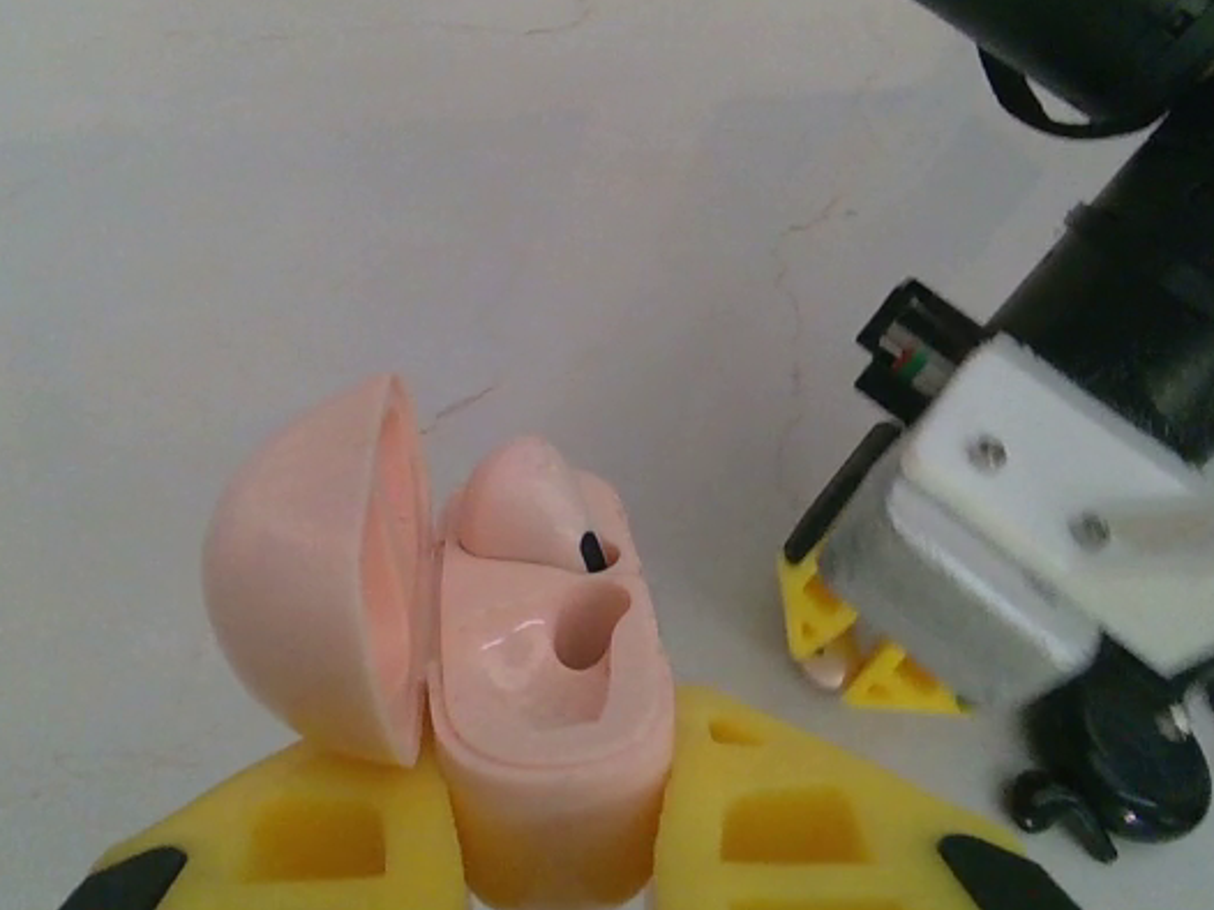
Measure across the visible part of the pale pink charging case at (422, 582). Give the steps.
True size ≈ 4.2 cm
Endpoints: (268, 444), (659, 793)
Size in the image = √((659 − 268)² + (793 − 444)²) = 524 px
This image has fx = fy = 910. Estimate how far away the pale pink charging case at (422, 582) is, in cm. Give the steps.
Distance from the camera = focal length × true size / size in the image = 910 × 4.2 / 524 = 7.3 cm
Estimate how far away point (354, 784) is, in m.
0.069
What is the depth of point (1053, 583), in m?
0.144
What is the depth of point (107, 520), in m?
0.235
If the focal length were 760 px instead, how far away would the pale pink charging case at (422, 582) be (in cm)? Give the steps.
Distance from the camera = focal length × true size / size in the image = 760 × 4.2 / 524 = 6.1 cm
